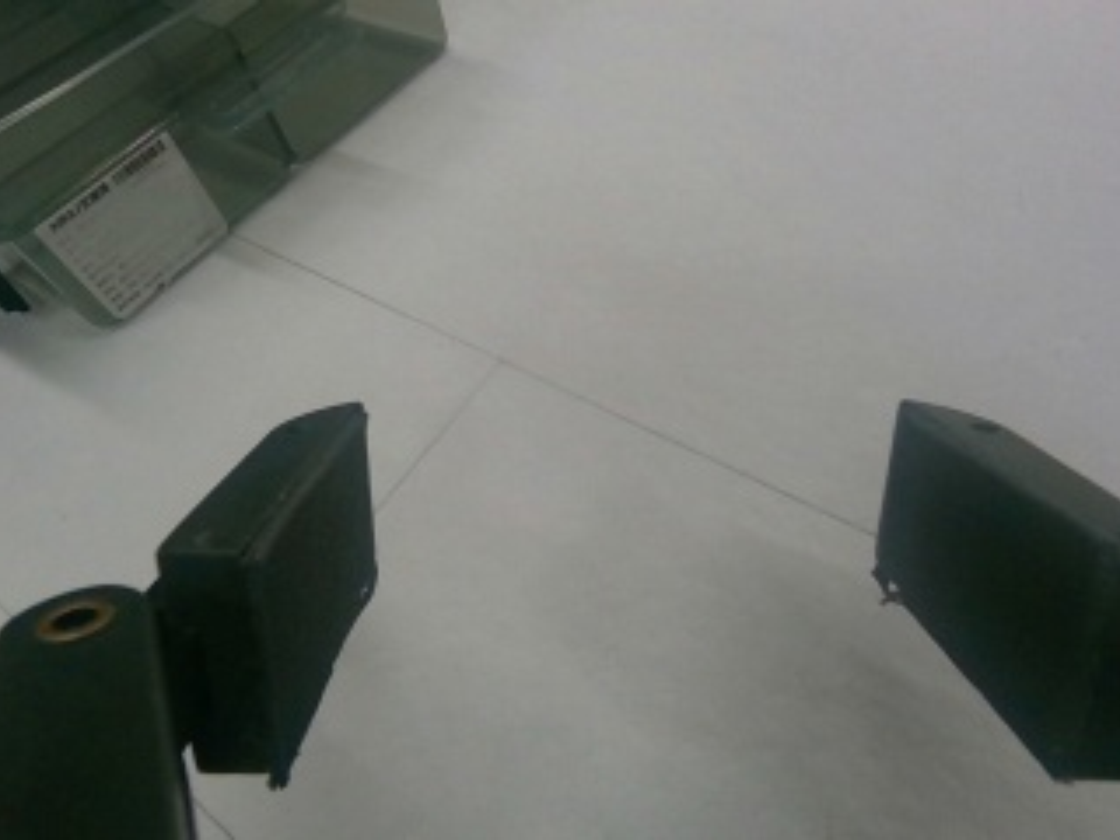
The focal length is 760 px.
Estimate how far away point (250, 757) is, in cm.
6.9
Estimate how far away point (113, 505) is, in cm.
15.2
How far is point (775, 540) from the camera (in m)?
0.13
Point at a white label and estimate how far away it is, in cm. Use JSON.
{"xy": [141, 222], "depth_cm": 16.9}
